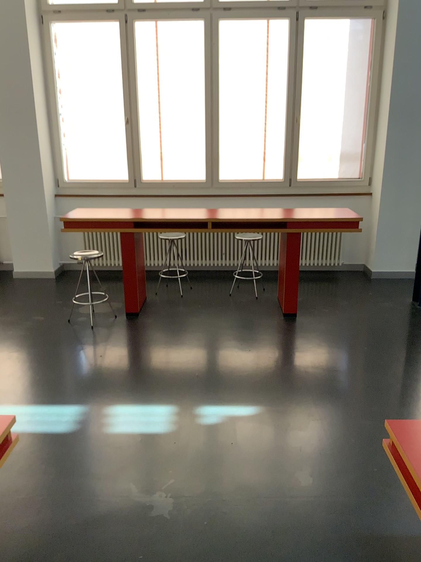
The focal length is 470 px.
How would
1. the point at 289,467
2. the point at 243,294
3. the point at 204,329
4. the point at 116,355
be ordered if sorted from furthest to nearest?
1. the point at 243,294
2. the point at 204,329
3. the point at 116,355
4. the point at 289,467

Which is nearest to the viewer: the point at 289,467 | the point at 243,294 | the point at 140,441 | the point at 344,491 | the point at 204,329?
the point at 344,491

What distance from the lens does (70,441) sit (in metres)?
2.49

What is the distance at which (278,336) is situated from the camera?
3.79 meters

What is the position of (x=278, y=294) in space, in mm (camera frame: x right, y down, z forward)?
(606, 170, 4125)

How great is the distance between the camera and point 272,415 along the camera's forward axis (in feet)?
8.91

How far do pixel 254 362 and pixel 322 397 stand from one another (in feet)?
1.99

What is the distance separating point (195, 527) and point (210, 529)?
0.21 feet

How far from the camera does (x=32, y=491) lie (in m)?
2.14

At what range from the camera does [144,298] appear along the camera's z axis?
462 cm

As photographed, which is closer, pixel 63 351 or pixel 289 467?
pixel 289 467

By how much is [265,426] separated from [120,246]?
212 centimetres

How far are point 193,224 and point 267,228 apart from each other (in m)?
0.63

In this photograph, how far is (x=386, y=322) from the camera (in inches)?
160

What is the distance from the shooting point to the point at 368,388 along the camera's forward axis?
117 inches

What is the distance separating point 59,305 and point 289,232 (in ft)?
7.48

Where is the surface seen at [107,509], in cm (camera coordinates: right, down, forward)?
(-44, 102, 204)

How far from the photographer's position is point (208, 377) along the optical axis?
314cm

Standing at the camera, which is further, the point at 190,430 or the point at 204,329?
the point at 204,329

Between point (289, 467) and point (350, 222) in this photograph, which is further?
point (350, 222)

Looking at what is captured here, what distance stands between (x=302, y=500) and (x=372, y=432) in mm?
680

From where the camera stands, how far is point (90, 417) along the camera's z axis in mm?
2699

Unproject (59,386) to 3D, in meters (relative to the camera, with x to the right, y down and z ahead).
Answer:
(-0.97, 0.72, 3.03)
